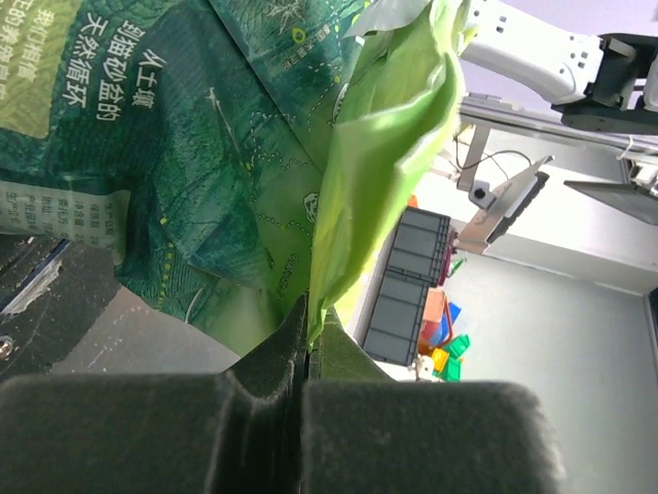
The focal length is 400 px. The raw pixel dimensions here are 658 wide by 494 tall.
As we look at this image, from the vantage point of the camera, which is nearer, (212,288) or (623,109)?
(212,288)

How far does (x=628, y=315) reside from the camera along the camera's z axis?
3.872 meters

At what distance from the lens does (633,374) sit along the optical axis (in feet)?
11.598

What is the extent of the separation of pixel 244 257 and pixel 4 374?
160mm

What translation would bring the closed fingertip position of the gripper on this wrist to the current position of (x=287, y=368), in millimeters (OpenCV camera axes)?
(-3, 5, -69)

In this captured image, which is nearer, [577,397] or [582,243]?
[577,397]

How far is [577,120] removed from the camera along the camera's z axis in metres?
0.461

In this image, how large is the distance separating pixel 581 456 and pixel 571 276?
68.85 inches

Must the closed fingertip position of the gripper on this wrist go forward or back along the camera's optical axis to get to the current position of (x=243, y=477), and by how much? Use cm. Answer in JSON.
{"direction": "back", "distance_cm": 10.2}

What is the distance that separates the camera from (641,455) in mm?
3165

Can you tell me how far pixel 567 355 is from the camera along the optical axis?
368.7cm

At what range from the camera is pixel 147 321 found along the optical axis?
32.4 centimetres

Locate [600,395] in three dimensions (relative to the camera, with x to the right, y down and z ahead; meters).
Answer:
(2.340, 1.248, 3.460)

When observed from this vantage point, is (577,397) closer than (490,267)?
Yes

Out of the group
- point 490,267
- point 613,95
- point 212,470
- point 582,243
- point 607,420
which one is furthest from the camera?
point 490,267

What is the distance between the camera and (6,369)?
20.5cm

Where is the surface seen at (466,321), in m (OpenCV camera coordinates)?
(1.328, 0.687, 3.967)

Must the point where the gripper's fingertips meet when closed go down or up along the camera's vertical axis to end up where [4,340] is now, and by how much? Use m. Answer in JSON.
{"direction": "down", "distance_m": 0.025}

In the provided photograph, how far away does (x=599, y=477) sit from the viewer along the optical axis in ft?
10.213

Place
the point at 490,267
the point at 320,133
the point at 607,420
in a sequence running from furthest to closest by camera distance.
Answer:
1. the point at 490,267
2. the point at 607,420
3. the point at 320,133

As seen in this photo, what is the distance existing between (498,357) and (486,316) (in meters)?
0.427

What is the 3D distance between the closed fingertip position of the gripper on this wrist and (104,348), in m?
0.206

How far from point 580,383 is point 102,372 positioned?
4.170 metres

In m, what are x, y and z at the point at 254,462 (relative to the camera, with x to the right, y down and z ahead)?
(-0.010, 0.028, 0.053)

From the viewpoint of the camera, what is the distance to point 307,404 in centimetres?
3.3

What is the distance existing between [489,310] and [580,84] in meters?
3.901

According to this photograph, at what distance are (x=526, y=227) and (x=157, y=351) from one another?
4.180 m
